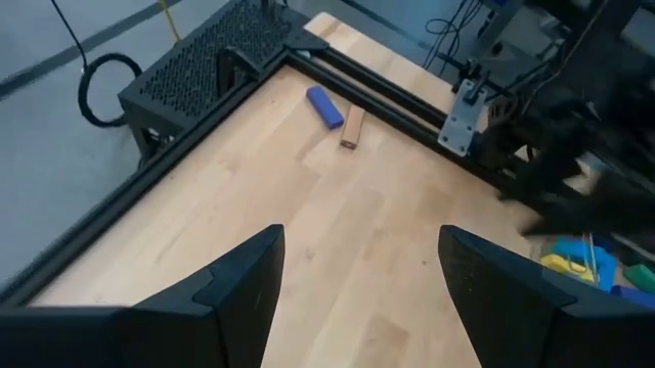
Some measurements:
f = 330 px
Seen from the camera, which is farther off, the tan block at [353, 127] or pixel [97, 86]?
pixel [97, 86]

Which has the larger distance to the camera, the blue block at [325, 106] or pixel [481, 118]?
pixel [481, 118]

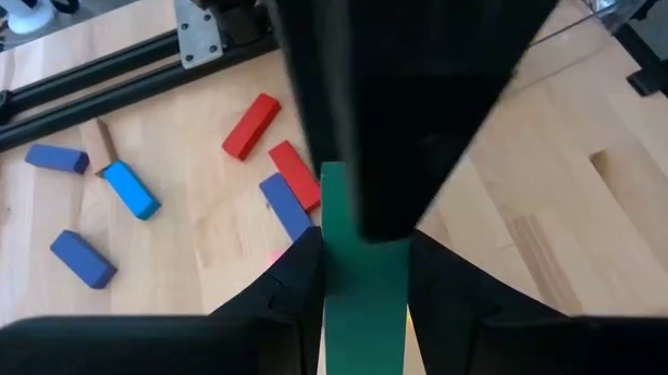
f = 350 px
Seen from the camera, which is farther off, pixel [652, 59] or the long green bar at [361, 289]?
pixel [652, 59]

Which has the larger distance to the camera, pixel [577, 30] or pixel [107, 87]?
pixel [107, 87]

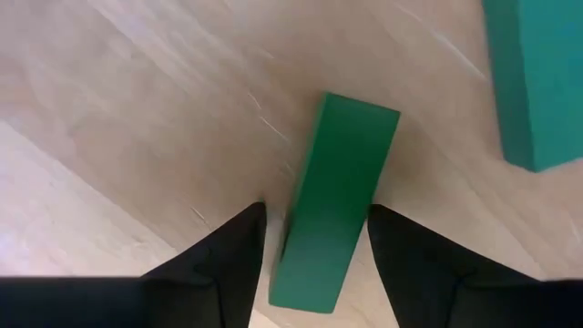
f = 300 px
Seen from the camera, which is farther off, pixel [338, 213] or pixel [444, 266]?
pixel [338, 213]

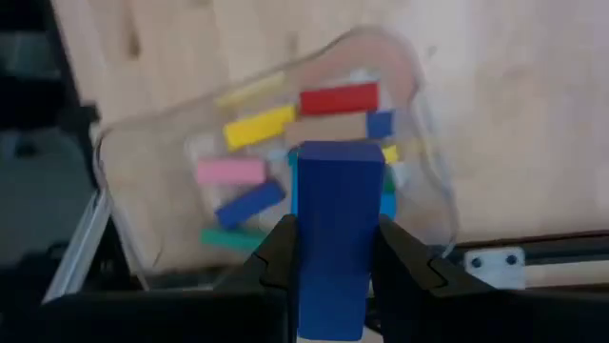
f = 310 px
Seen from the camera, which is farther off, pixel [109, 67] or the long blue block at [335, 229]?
pixel [109, 67]

